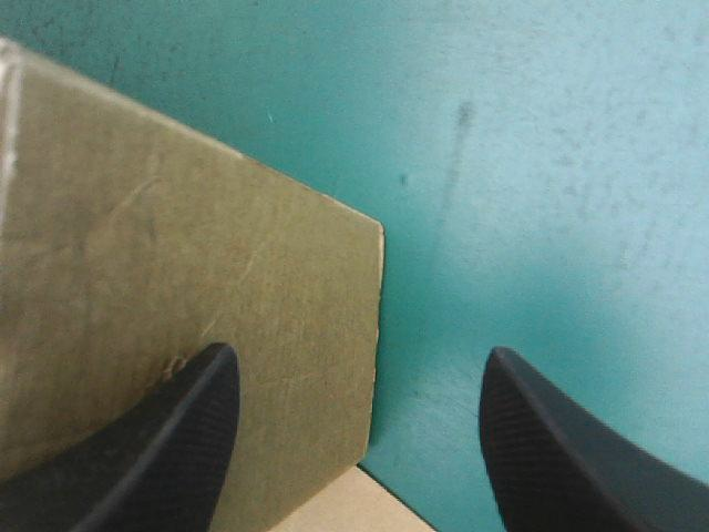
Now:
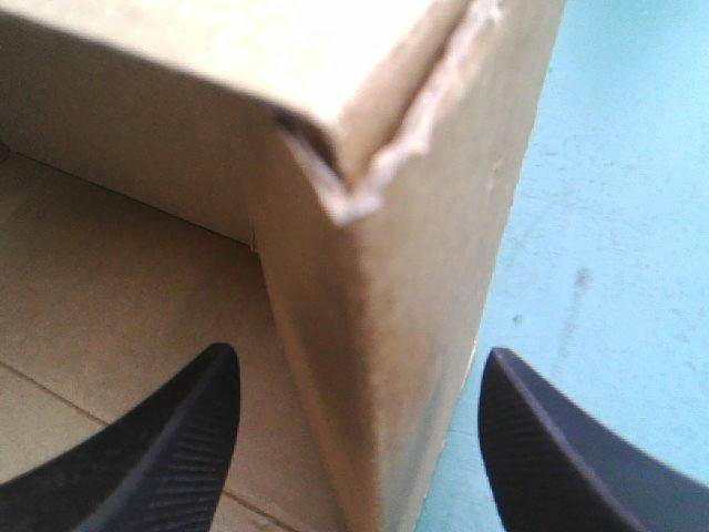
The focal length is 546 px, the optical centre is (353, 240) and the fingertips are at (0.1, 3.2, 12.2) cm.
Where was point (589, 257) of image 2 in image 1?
[473, 86]
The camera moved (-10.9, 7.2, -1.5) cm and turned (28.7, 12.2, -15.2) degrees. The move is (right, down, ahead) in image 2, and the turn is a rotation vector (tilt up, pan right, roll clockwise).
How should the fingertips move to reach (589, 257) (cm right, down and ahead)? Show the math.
Match in image 1: (473, 86)
Lens distortion: small
With the camera's turn undone = (473, 86) rotated by (-28.7, -12.2, 15.2) degrees = (352, 384)
Parallax in x = 352 - 589 = -237 px
Pixels from centre = 352 - 353 = -1 px
Depth = (focal length · move right - pixels from centre · move ahead) / parallax = (546 · (-10.9) - (-1) · (-1.5)) / (-237) = (-5951.4 - 1.5) / (-237) = -5952.9 / (-237) = 25.1 cm
Right of the camera = (x - centre x) · depth / focal length = (589 - 353) · 25.1 / 546 = 10.8 cm
Down from the camera = (y - centre y) · depth / focal length = (257 - 240) · 25.1 / 546 = 0.8 cm
From the fingertips = (right, down, depth) - fingertips = (10.8, 0.8, 25.1) - (0.1, 3.2, 12.2) = (10.7, -2.4, 12.9) cm
Between the fingers? no
